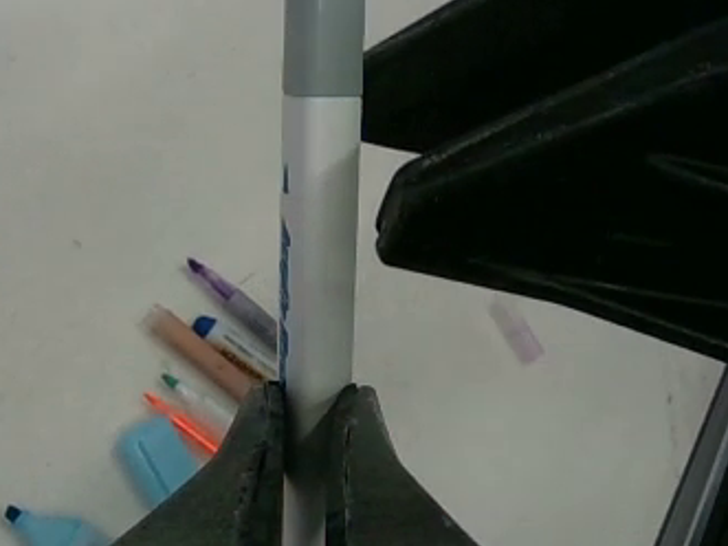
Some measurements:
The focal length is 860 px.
Query: depth from camera for pixel x=302, y=384
In cm, please. Round it.
Result: I'd say 14 cm.
Query: Please compute the straight-line distance between pixel x=649, y=450 and pixel x=412, y=227. In cm, please. Round it.
Result: Close to 47 cm.
Query: So how far away from us is pixel x=588, y=102 in this picture in cm? Round it.
Result: It's 11 cm away.
Query: Who is nearer to the camera, pixel x=711, y=157 or pixel x=370, y=293?
Result: It's pixel x=711, y=157.
Query: Identify the one closer to the camera: pixel x=649, y=450 or pixel x=412, y=227.
Result: Pixel x=412, y=227.
Query: camera to pixel x=172, y=256 distance pls
In cm, please. Round it.
Result: 40 cm, roughly.
Query: What's the straight distance from pixel x=588, y=102 over to pixel x=370, y=293 in cm? Round it.
Result: About 35 cm.
